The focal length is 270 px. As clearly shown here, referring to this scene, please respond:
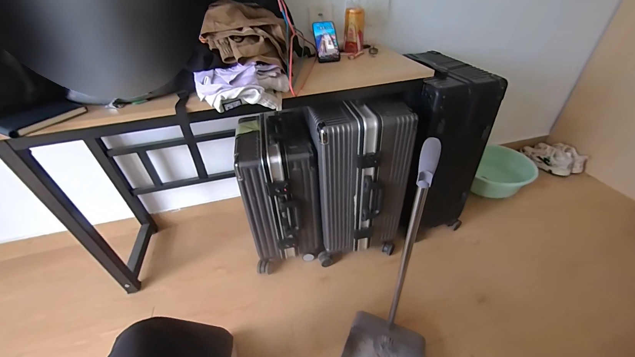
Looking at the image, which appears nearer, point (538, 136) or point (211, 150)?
point (211, 150)

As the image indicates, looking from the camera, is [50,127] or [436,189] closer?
[50,127]

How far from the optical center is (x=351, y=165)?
0.832m

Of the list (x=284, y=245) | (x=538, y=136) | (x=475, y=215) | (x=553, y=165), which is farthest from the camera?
(x=538, y=136)

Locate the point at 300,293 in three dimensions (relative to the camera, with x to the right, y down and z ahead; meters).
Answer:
(-0.064, 0.438, 1.029)

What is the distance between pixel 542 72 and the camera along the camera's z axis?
1.752 meters

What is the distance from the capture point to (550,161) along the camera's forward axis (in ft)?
5.106

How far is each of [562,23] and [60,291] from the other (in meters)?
2.856

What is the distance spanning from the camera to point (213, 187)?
129.5 cm

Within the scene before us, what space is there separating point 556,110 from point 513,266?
1205 mm

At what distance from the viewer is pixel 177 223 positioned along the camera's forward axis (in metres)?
1.281

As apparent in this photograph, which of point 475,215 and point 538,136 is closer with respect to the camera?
point 475,215

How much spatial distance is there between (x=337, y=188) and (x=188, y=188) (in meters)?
0.745

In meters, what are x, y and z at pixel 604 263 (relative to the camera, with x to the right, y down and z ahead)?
(1.164, 0.344, 1.095)

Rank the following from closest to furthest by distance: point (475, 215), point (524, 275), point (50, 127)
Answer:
point (50, 127) < point (524, 275) < point (475, 215)

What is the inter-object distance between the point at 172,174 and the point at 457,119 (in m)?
1.128

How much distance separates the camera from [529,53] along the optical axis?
177.6 centimetres

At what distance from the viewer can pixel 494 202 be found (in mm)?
1360

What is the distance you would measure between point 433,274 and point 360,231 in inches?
17.32

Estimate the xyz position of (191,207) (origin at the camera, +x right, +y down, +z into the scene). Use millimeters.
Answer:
(-609, 140, 1303)

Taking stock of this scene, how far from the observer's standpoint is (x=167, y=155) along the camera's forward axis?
42.89 inches

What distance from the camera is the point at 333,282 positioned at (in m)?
1.031

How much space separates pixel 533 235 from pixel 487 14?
1.546 metres
